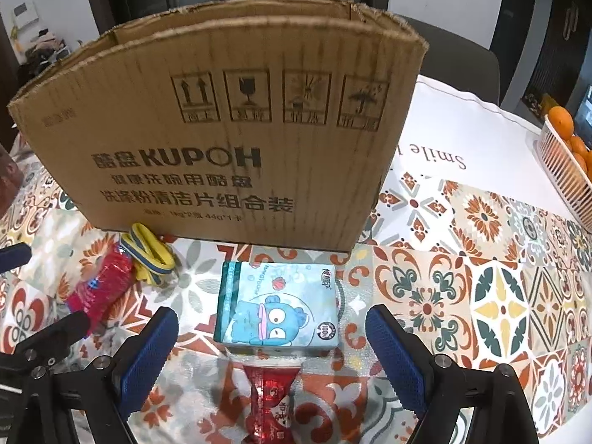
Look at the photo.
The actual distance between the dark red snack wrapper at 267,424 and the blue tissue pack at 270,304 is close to 0.07 meters.
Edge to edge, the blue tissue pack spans 0.07 meters.
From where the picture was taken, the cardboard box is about 0.09 meters away.
